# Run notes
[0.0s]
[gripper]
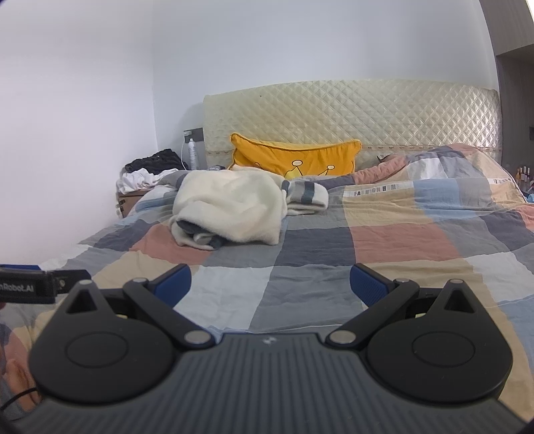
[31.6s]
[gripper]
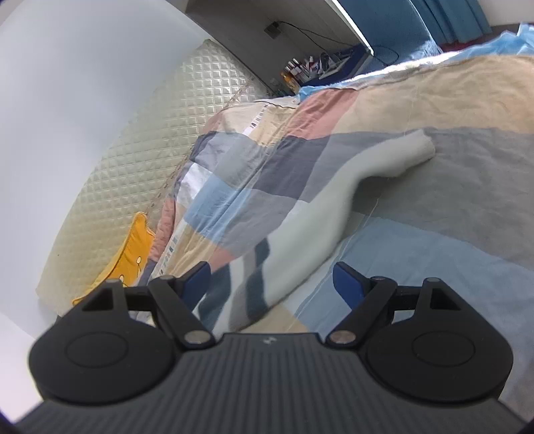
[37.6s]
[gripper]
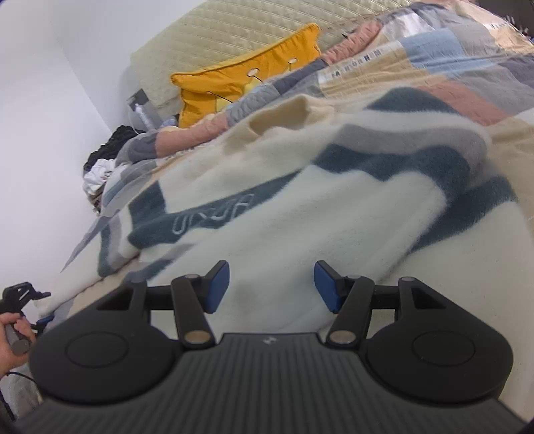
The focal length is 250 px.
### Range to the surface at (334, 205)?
19 centimetres, roughly.

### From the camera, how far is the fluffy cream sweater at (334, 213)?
Close to 19 centimetres.

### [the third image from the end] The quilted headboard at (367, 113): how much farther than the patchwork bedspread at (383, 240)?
60 centimetres.

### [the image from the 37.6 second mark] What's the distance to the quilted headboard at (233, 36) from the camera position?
About 88 centimetres from the camera.

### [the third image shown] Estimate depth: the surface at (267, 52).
Estimated at 82 centimetres.

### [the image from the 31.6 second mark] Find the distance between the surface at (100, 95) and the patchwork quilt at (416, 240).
About 148 centimetres apart.

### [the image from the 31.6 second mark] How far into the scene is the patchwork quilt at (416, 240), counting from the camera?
Its depth is about 22 centimetres.

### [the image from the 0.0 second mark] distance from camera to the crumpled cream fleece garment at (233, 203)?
69 centimetres.

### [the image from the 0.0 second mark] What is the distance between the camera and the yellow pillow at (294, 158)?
Looks like 116 centimetres.

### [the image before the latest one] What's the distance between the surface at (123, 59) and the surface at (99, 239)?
Roughly 99 centimetres.

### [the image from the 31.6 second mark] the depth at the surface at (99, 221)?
102 centimetres or so.

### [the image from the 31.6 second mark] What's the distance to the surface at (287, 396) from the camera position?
4 centimetres, roughly.

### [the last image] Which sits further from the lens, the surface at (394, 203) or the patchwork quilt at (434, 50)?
The patchwork quilt at (434, 50) lies farther out.

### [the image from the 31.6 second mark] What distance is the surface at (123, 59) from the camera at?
The camera is 102 centimetres from the surface at (123, 59).

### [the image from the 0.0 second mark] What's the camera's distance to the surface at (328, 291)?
Depth: 39 centimetres.

